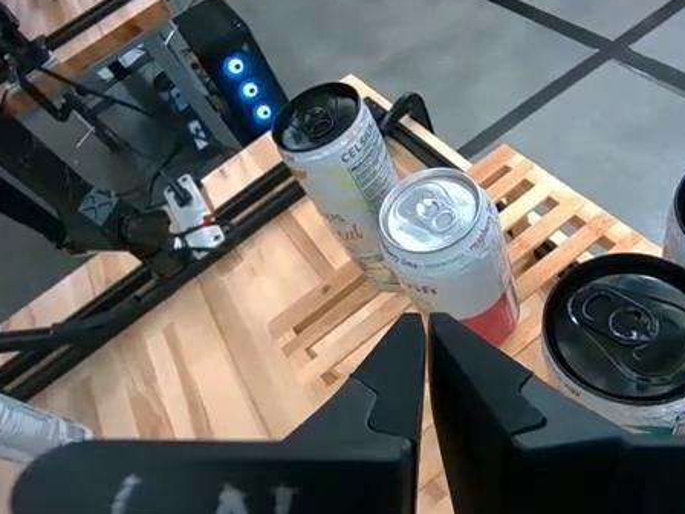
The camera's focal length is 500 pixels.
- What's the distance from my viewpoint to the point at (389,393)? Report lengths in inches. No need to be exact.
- approx. 3 in
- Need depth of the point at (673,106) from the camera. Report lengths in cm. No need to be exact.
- approx. 154 cm
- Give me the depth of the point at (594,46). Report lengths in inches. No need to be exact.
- approx. 72 in
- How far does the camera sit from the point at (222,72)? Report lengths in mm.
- approx. 1995 mm
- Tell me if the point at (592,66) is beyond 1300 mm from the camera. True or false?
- true
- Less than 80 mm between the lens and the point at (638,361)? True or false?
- false
